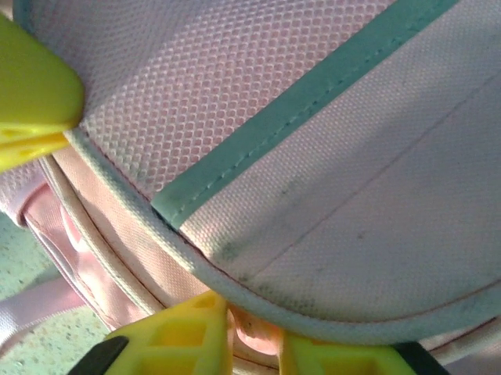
how far is the pink strap located at column 51, row 298 in front of gripper along the direction its pointing
Answer in centimeters. Answer: 7.1 centimetres
Give me the side offset to the teal strip located at column 408, row 16, measured from the fingertips. Answer in centimeters. Answer: right: 3.2 centimetres
Tell me the along-axis distance from the gripper's tips to the teal strip located at column 408, row 16. Answer in centimeters. Answer: 0.6 centimetres
Need to align with the bag located at column 291, row 156: what's my horizontal and vertical correction in centimeters? Answer: right: 0.7 centimetres; up: 5.0 centimetres
Teleop check: in the wrist view, should I jog up or down to line up with the teal strip located at column 408, row 16, and how far in centimeters? Answer: up: 7.7 centimetres
What lateral correction lines the TCP up with the pink strap located at column 51, row 298 in centimeters? Answer: left: 12.7 centimetres
